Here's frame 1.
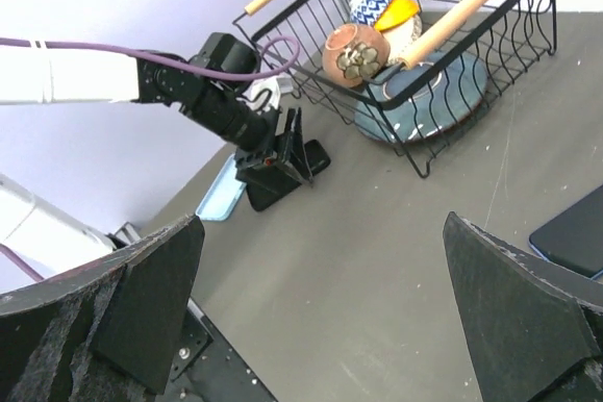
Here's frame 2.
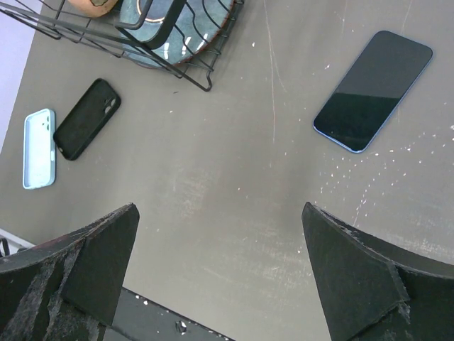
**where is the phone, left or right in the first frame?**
Right

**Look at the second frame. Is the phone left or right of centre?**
Right

